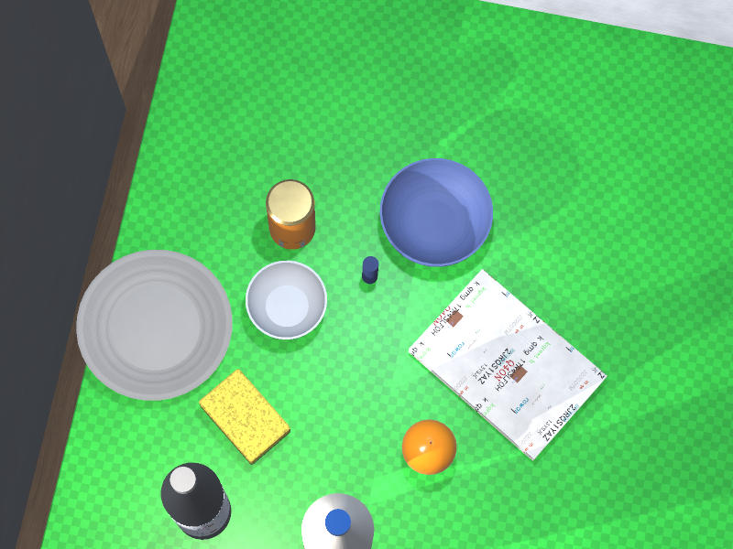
depth to the cylinder at <370, 270> (m):
2.2
distance camera to the plate at <154, 325> (m):
2.2
point <525, 341> z distance from camera (m):
2.2
more remote of the bottle at <337, 523> and the bowl at <436, 212>:
bowl
point <499, 378> distance to camera (m):
2.2
point <527, 430> camera distance (m):
2.2
the plate at <154, 325>–the bottle at <337, 523> distance (m):
0.5
point <248, 428> depth estimate (m):
2.2
